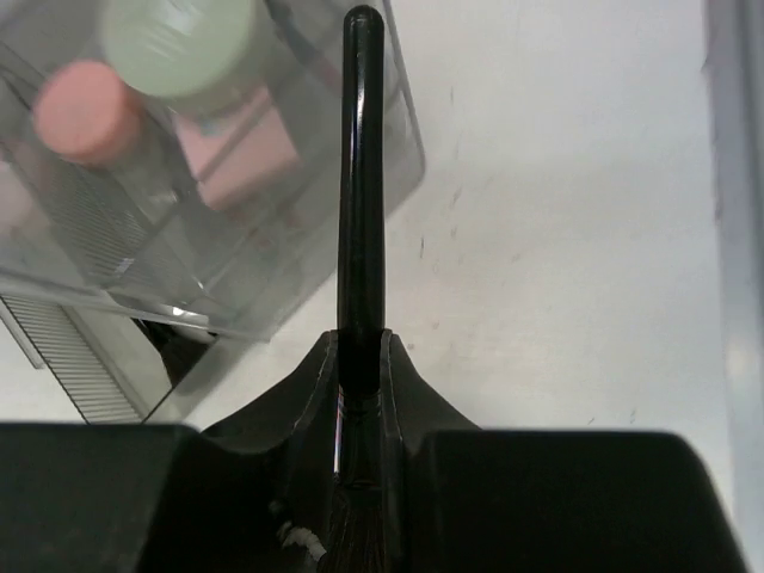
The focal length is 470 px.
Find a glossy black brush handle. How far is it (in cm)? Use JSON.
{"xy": [362, 191], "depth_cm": 13.5}
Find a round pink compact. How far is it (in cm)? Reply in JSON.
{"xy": [88, 114], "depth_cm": 24.6}
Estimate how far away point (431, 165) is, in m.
0.345
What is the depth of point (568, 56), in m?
0.344
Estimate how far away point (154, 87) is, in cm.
21.3
